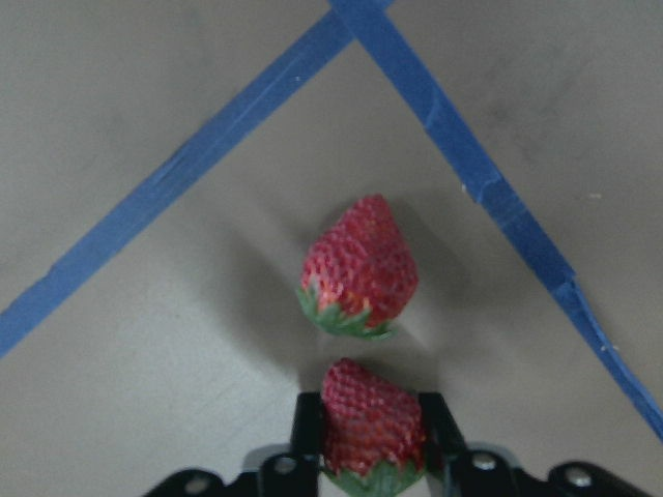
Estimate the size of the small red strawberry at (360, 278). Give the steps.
True span ≈ 3.2 cm
Opposite edges: (315, 322), (403, 238)
Span in pixels = √((403 - 315)² + (322 - 238)²) = 122 px
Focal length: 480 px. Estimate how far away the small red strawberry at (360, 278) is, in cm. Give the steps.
Depth = focal length × true span / span in pixels = 480 × 3.2 / 122 = 12.6 cm
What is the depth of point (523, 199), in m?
0.143
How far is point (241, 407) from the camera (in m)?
0.156
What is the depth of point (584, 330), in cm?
15.3
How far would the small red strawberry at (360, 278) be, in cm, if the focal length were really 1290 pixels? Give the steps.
Depth = focal length × true span / span in pixels = 1290 × 3.2 / 122 = 33.8 cm
